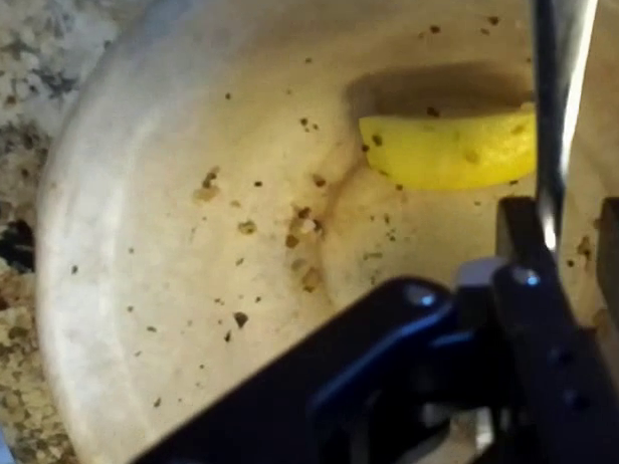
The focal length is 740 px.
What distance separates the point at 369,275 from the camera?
9.41 inches

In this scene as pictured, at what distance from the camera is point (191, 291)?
0.23 metres

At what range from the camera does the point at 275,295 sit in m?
0.25

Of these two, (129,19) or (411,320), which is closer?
(411,320)

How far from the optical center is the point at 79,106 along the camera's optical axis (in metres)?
0.18

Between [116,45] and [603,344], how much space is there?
0.16 meters

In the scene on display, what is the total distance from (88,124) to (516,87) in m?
0.11

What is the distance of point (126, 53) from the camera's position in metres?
0.18

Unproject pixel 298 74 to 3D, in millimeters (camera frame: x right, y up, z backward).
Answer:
(-3, 45, -210)

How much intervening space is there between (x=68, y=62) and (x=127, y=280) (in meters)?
0.08

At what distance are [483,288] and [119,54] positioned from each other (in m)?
0.10

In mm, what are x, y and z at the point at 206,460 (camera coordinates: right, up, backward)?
(-11, -26, -90)

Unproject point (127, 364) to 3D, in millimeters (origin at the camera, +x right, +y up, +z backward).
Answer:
(-49, -36, -218)

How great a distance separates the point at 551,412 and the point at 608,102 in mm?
133

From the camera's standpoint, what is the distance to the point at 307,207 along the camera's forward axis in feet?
0.78

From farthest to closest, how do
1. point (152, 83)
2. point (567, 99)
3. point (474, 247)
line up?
point (474, 247)
point (152, 83)
point (567, 99)

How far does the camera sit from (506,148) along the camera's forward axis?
19.7 cm

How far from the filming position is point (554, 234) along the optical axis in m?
0.16

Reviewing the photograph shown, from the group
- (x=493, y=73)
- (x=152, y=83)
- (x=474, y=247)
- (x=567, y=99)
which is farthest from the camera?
(x=474, y=247)

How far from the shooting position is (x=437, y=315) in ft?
0.39

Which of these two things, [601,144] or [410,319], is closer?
[410,319]

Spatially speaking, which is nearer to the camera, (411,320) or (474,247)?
(411,320)

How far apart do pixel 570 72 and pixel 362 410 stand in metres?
0.08
